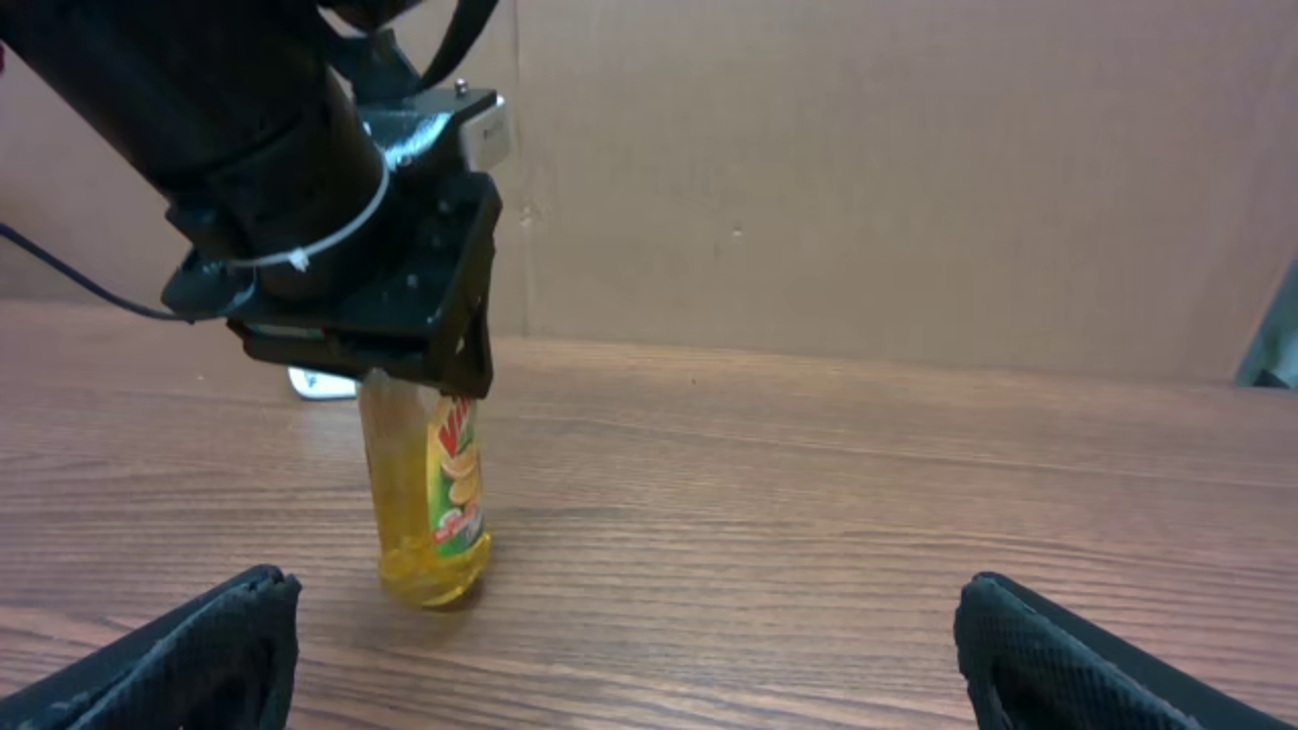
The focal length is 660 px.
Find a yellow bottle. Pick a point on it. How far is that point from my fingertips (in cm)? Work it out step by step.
Where the fingertips would meet: pixel (641, 603), depth ≈ 9.5 cm
Yellow bottle: pixel (416, 422), depth ≈ 27.3 cm
Forward = object depth - fingertip depth = 27.3 - 9.5 = 17.8 cm
Right of the fingertips ≈ -9.4 cm
Down from the fingertips ≈ -1.0 cm
Total distance = √(forward² + right² + down²) = √(17.8² + (-9.4)² + (-1.0)²) = 20.2 cm
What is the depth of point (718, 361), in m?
0.61
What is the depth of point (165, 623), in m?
0.07
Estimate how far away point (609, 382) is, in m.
0.57
